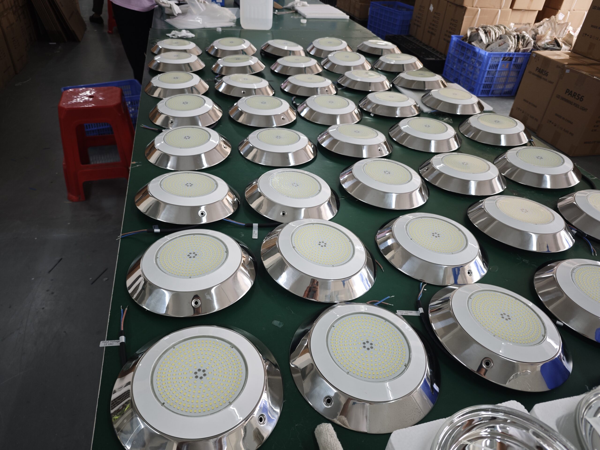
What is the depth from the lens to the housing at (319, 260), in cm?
77.8
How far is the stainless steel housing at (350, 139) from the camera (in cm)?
123.7
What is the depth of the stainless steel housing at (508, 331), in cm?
66.3
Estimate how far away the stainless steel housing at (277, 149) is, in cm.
116.5
